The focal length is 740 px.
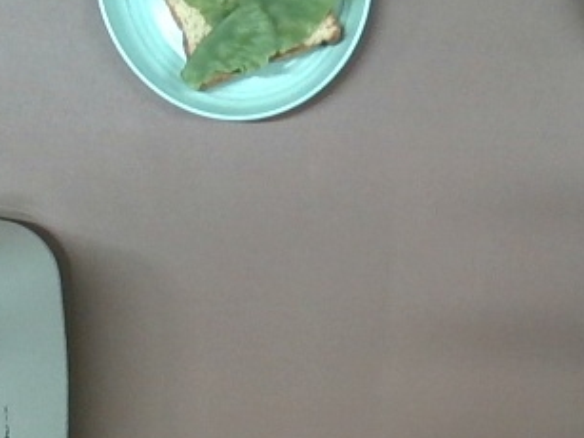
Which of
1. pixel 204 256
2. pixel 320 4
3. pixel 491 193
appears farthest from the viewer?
pixel 204 256

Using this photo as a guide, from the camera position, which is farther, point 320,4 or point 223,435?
point 223,435

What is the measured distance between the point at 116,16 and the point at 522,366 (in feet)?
1.36

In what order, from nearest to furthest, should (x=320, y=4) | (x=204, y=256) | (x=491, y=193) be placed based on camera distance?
(x=320, y=4), (x=491, y=193), (x=204, y=256)

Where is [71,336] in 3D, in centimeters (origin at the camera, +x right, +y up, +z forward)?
(-18.7, -10.1, 63.8)

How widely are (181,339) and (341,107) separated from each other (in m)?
0.23

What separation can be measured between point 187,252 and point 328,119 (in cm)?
15.7

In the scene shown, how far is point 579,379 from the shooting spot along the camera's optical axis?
1.918ft

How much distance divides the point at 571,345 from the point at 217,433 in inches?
12.25

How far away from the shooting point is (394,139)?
0.58 m

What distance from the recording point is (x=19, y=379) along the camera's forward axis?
0.54m

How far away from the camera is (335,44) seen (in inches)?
22.20

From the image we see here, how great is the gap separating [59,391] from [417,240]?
0.32m

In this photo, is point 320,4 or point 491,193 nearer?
point 320,4

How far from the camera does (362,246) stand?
594mm

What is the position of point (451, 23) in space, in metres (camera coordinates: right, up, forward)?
(0.120, 0.143, 0.561)

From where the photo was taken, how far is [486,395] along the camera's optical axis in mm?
597

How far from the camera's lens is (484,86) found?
56.4 centimetres

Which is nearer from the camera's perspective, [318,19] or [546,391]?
[318,19]

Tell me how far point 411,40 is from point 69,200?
0.981ft

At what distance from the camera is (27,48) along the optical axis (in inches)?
23.85

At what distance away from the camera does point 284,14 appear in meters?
0.55

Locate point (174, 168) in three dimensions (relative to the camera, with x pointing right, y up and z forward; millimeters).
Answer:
(-92, 38, 606)
